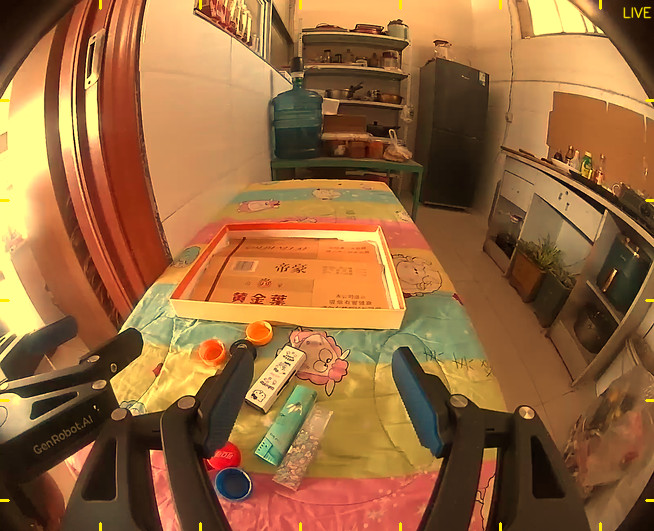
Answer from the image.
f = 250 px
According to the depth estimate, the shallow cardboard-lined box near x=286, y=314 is 0.286 metres from the camera.
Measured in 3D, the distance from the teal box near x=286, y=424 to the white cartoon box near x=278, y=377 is 0.050 metres.
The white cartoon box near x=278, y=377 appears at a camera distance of 0.231 metres.
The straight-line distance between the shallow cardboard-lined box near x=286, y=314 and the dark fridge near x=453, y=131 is 2.315 metres.
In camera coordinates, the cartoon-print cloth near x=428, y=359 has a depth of 0.259 metres.
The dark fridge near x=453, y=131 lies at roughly 1.696 metres from the camera.
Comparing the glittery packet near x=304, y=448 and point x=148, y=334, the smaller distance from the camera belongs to the glittery packet near x=304, y=448.
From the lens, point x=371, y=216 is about 0.576 metres away.
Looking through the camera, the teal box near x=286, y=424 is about 0.193 metres away.
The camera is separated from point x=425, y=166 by 1.956 metres.
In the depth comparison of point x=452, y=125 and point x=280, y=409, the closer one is point x=280, y=409.
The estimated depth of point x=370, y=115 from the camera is 2.016 metres.
